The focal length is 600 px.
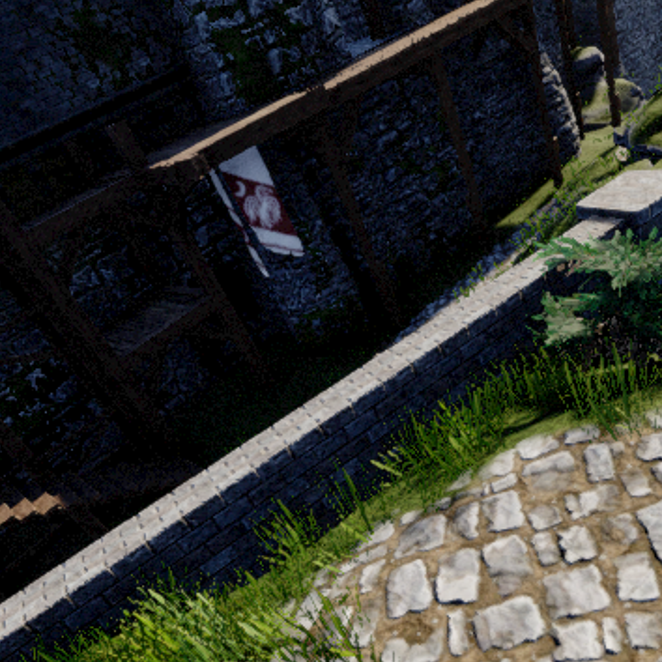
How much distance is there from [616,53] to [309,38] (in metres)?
18.5

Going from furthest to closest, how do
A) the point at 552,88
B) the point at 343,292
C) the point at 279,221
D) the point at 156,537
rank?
1. the point at 552,88
2. the point at 343,292
3. the point at 279,221
4. the point at 156,537

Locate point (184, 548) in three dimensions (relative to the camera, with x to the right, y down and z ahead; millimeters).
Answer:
(-1346, 2028, 5448)

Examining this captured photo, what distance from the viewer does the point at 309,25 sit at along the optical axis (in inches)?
697

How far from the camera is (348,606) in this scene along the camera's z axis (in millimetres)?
3674

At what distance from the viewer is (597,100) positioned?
87.4 ft

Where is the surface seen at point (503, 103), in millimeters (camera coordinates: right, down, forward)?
(5840, -7330, 20914)

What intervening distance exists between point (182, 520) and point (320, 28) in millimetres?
15823

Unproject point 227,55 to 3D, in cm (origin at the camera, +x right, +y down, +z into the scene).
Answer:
(-242, -660, 1669)

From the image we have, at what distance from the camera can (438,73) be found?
54.8 feet

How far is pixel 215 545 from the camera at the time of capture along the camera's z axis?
558 cm

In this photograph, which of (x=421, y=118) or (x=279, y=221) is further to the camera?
(x=421, y=118)

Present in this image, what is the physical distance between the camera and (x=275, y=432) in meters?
5.96

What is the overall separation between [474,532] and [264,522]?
264 cm

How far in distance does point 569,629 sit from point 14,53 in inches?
674

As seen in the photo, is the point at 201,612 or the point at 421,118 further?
the point at 421,118

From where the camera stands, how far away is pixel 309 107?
14542 mm

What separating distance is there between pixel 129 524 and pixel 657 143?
1337 centimetres

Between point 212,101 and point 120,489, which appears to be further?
point 212,101

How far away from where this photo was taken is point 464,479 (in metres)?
4.38

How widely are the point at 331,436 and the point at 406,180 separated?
14478mm

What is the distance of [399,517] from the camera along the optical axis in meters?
4.42

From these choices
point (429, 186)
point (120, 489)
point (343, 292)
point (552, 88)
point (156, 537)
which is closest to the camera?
point (156, 537)
